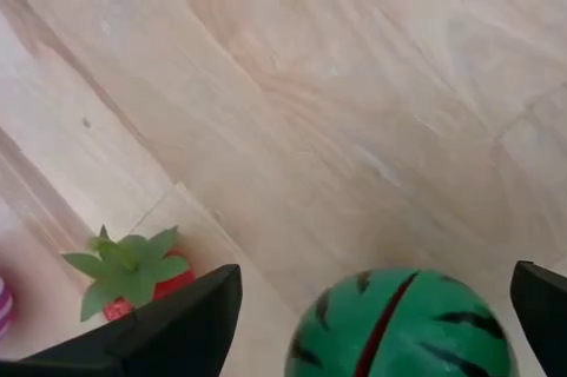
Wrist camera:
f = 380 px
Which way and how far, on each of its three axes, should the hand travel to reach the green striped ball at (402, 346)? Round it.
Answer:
0 centimeters right, then 1 centimeter down, then 2 centimeters back
